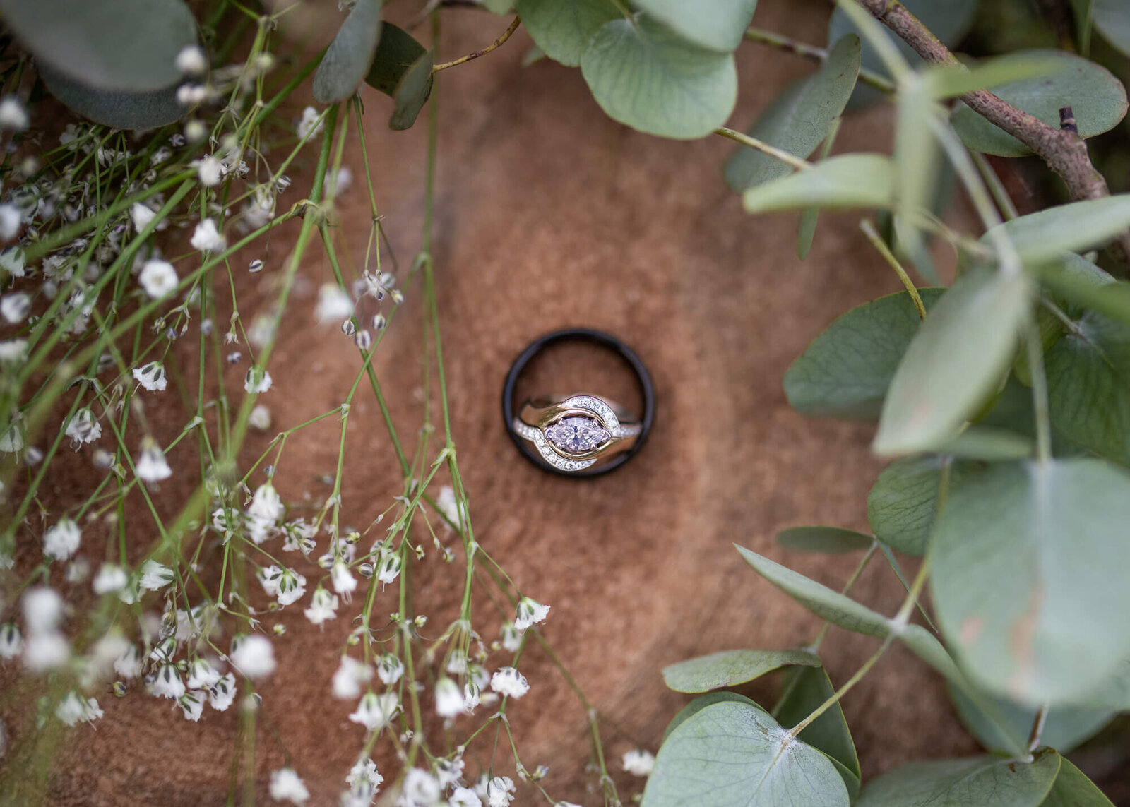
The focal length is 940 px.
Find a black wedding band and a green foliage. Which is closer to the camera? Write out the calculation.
Black wedding band: pixel (596, 340), depth ≈ 16.1 cm
Green foliage: pixel (732, 668), depth ≈ 13.3 cm
Comparison: 13.3 < 16.1
Closer to the camera: green foliage
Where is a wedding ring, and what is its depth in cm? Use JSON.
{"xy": [578, 416], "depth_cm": 14.9}
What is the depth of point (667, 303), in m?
0.164
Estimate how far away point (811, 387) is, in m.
0.138
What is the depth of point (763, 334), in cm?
16.5
